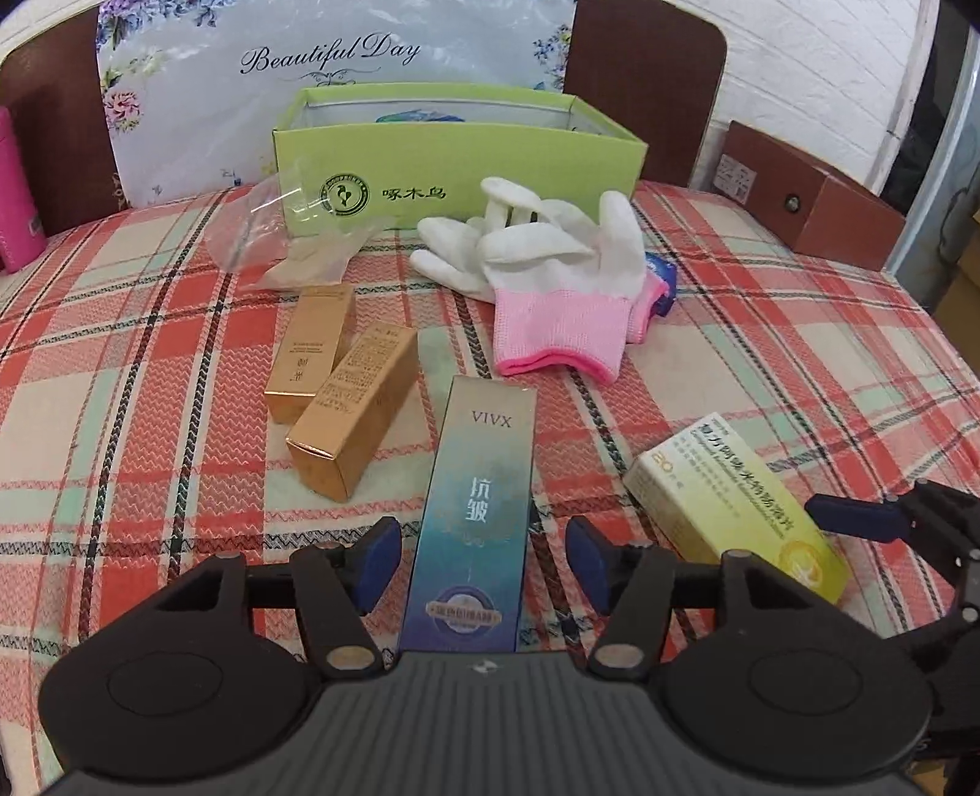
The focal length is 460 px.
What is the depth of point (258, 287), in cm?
25.0
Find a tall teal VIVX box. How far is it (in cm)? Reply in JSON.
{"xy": [467, 573], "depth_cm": 14.5}
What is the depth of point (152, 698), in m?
0.04
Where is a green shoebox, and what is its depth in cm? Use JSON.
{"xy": [451, 136], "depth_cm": 26.9}
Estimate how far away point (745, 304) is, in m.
0.34
